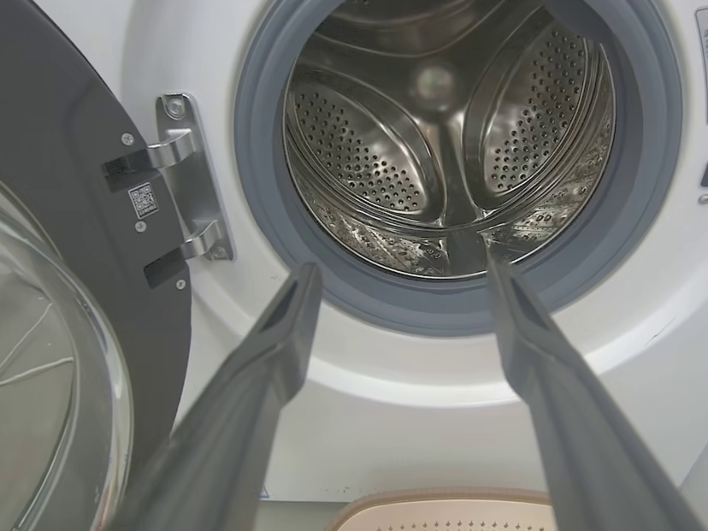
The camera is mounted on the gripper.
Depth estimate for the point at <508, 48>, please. About 24.0 inches from the camera.
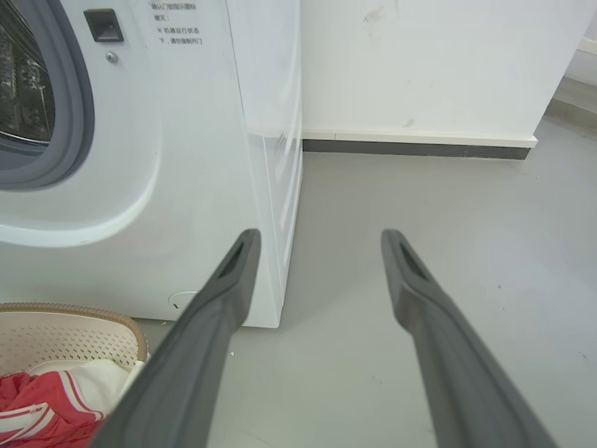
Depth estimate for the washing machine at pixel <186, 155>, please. About 11.3 inches from the camera.
